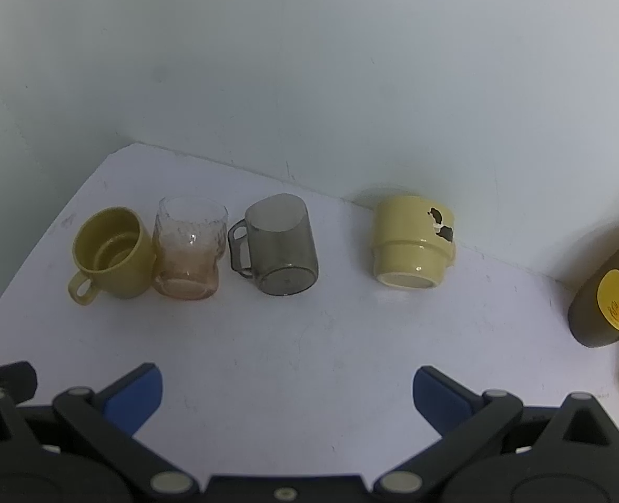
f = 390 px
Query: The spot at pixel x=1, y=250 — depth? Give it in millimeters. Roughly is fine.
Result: 742 mm
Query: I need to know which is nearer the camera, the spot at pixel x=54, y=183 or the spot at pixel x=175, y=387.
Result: The spot at pixel x=175, y=387
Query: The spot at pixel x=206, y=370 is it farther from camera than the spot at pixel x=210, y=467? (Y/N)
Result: Y
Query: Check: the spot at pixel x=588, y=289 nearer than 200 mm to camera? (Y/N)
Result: N
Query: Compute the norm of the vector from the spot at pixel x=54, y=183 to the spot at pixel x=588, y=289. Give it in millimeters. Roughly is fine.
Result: 880 mm
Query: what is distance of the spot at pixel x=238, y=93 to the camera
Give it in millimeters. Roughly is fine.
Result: 386 mm
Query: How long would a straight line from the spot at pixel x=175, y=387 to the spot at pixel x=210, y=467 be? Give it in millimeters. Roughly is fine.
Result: 88 mm
